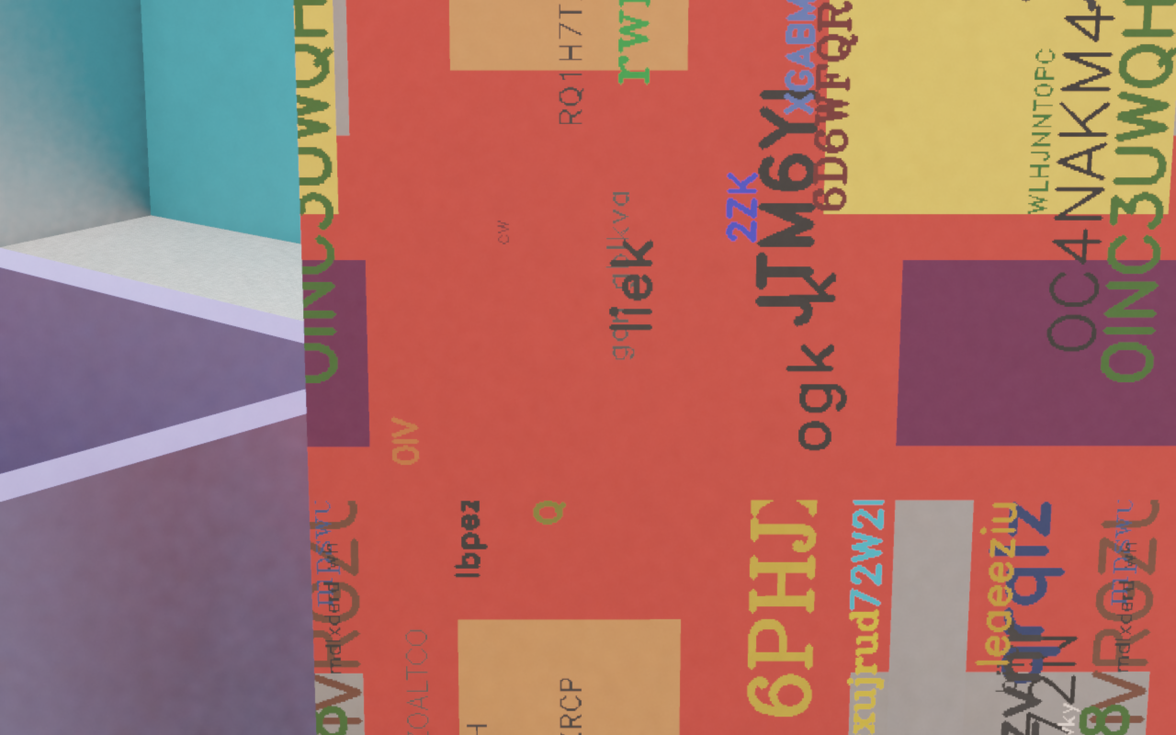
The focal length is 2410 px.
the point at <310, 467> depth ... 39.7 centimeters
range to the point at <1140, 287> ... 39.0 centimeters
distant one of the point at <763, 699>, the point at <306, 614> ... the point at <306, 614>
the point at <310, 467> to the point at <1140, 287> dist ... 13.9 centimeters
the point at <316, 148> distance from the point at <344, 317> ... 2.8 centimeters
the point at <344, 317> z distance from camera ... 39.0 centimeters
